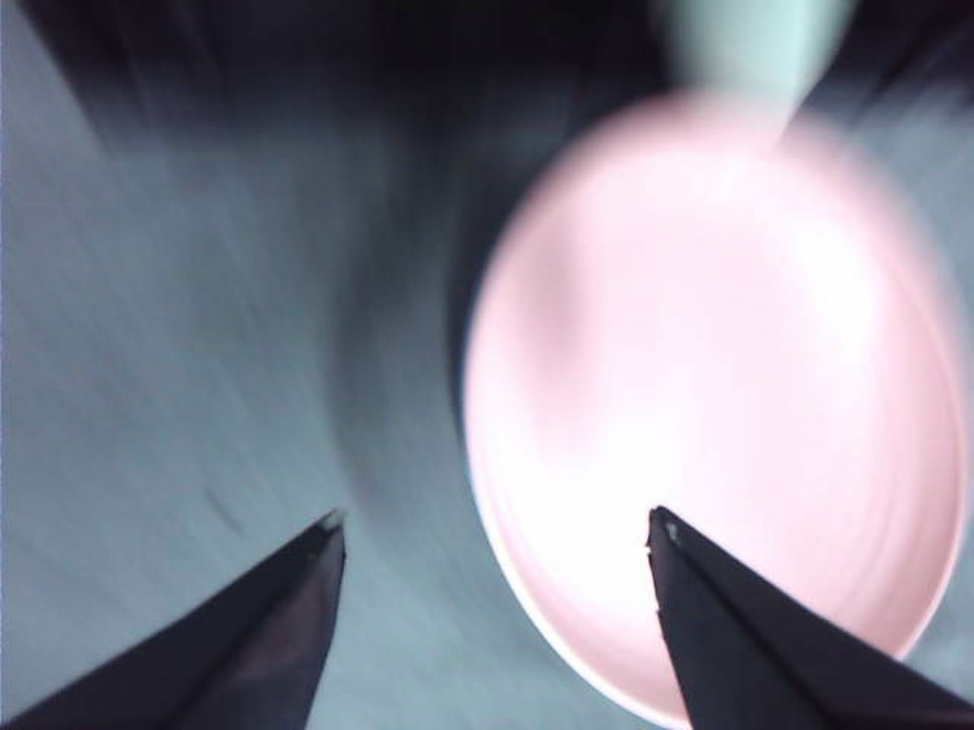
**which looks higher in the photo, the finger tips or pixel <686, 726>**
The finger tips.

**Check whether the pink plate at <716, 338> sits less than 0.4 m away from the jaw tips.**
Yep.

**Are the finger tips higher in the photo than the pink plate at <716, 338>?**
Nope.

